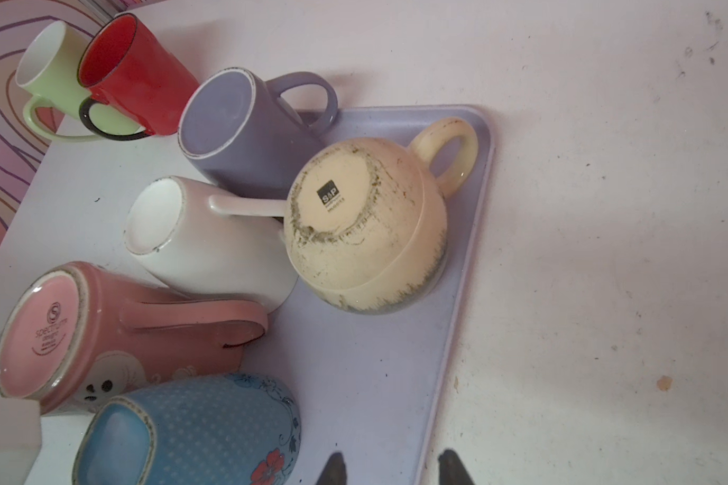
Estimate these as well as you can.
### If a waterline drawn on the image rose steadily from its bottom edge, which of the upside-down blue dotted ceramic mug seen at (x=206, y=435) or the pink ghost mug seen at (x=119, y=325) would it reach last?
the pink ghost mug

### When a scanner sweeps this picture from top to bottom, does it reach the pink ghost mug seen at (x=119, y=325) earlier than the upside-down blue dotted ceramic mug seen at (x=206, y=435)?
yes

